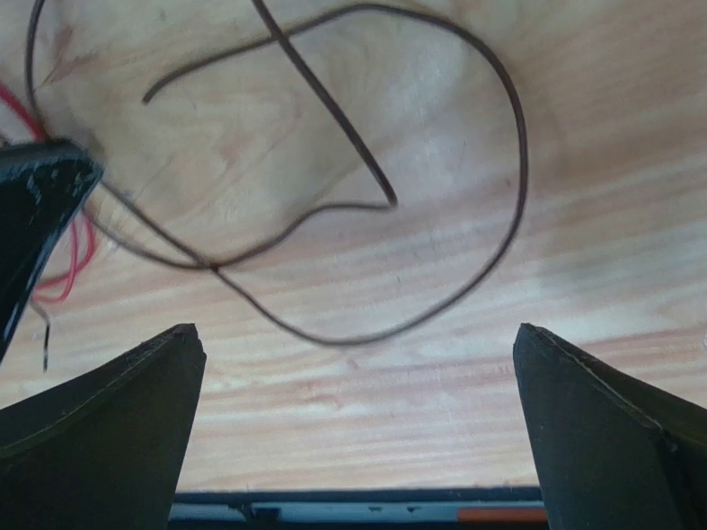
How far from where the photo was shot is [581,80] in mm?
126

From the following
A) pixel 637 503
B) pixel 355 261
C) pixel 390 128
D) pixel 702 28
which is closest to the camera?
pixel 637 503

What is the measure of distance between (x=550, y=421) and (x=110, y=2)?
14.7cm

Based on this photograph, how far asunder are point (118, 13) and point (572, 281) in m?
0.139

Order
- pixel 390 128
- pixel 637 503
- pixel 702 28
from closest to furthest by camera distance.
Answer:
pixel 637 503 < pixel 702 28 < pixel 390 128

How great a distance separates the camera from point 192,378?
143 mm

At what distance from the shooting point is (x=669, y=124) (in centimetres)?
12.5

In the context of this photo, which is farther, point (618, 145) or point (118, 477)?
point (618, 145)

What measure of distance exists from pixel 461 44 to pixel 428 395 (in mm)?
121

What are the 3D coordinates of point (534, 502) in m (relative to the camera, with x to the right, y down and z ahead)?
(0.073, 0.095, 0.229)

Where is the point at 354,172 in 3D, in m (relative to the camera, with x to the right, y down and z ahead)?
(0.000, -0.025, 0.158)

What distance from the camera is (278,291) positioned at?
0.195 metres

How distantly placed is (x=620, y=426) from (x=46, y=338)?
0.248 meters

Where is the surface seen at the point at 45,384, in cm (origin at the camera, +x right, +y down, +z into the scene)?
(-15.3, 6.0, 28.7)

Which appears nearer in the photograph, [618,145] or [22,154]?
[618,145]

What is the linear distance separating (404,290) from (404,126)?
5.4 cm

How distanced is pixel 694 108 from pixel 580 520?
0.288 feet

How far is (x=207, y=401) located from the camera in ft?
0.822

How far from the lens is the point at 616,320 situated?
0.526 feet

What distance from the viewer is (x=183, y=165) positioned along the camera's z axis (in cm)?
17.4

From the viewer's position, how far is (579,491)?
0.105m

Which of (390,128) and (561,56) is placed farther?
(390,128)

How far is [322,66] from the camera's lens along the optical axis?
0.466 feet
